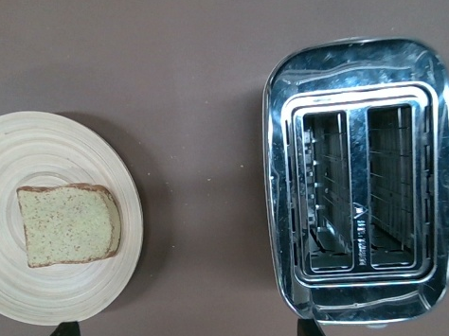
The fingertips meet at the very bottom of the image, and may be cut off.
> To grab the chrome two-slot toaster @ column 358, row 183, do I steer left or right?
right
> After going 0.098 m forward, am I still short of the chrome two-slot toaster @ column 358, row 183? Return a boolean.
true
> how about the chrome two-slot toaster @ column 358, row 183, up or down from the gripper axis in the gripper cam?
up
